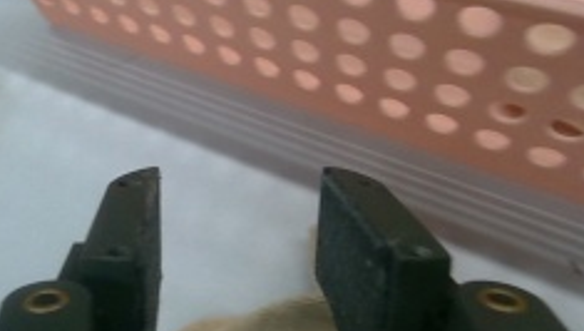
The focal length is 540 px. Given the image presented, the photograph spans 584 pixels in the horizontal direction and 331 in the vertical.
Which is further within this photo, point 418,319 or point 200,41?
point 200,41

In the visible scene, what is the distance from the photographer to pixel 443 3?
137mm

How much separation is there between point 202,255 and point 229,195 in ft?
0.080

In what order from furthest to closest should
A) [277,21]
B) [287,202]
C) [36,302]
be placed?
[287,202] → [277,21] → [36,302]

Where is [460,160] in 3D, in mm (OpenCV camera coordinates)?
(55, -1, 193)

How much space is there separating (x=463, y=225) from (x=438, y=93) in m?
0.048

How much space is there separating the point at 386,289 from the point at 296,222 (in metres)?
0.113

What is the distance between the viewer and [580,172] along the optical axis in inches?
6.79

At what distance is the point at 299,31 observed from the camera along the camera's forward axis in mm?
168

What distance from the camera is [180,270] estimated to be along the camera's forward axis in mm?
183

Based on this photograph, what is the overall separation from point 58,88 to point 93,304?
181mm

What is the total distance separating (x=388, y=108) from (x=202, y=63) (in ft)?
0.240

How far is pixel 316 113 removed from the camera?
21.0 cm

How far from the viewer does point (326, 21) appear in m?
0.159

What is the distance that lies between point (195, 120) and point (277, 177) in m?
0.041

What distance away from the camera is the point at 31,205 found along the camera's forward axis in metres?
0.196

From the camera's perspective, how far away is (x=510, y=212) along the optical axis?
0.190 metres

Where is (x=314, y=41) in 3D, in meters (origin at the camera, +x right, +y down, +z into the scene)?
(0.006, -0.038, 0.169)

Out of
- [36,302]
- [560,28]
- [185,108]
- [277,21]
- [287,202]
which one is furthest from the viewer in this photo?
[185,108]

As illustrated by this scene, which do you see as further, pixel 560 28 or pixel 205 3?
pixel 205 3

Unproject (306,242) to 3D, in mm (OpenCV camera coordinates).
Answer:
(4, 26, 187)

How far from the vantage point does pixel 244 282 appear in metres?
0.180

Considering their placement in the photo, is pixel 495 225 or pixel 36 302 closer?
pixel 36 302
